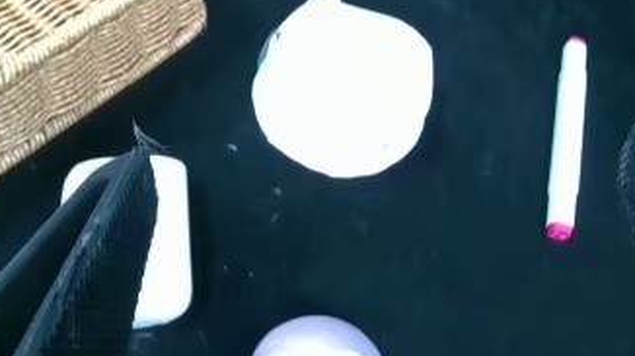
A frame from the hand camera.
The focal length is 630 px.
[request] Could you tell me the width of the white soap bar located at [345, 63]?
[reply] 10.0 cm
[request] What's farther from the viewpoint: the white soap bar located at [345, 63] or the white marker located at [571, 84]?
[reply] The white marker
